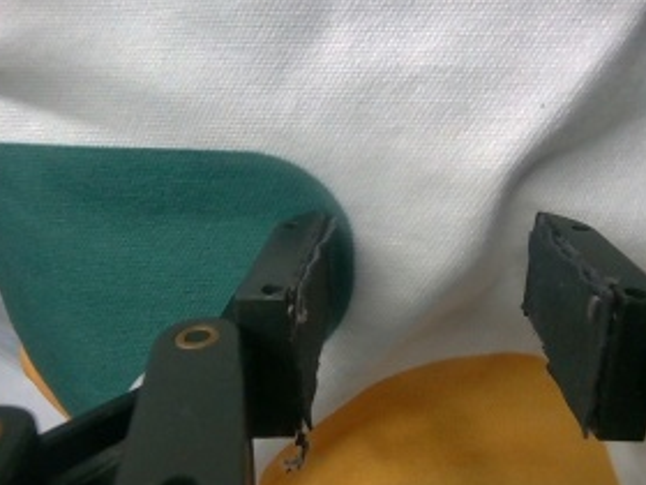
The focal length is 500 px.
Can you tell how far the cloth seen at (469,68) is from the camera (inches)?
Around 4.3 in.

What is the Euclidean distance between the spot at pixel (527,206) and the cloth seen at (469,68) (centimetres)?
Straight line: 3.4 cm.

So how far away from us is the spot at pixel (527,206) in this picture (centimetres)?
It's 10.2 cm away.

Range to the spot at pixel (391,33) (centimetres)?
Estimated at 11.0 cm.

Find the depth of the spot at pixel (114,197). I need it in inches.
Estimated at 5.3 in.

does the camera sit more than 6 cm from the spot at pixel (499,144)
Yes.

